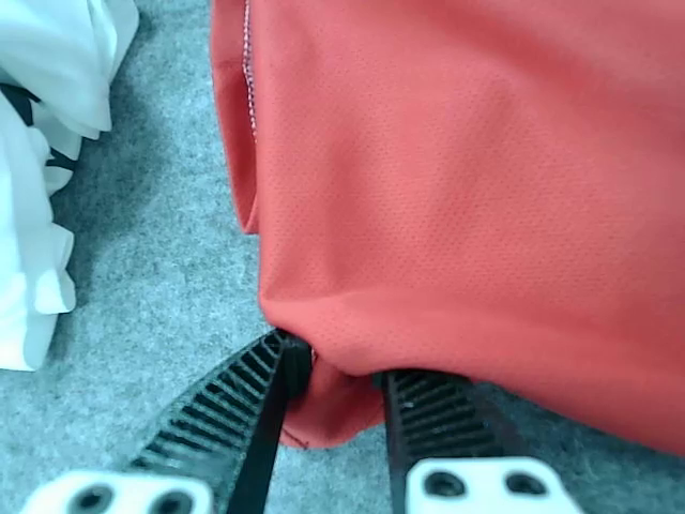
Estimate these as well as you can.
What's the distance from my viewpoint to point 162,289, in centimeters?

16.7 cm.

depth of point 277,181
(in centimeters)

12.7 cm.

Camera-to-point 151,285 range, in centimeters?

16.8 cm.

Is point 126,122 or is point 610,383 the farther one from the camera?

Point 126,122.

Compute the depth of point 506,163 in camera coordinates. (in centimeters)

11.5 cm.

Distance, point 151,285 to point 277,181, in centimeters?

7.0 cm.

Report the depth value at point 567,16. (in centimeters)

11.6 cm.

Length of the straight line joining point 610,383 and point 162,289, in centimeters?

13.3 cm.

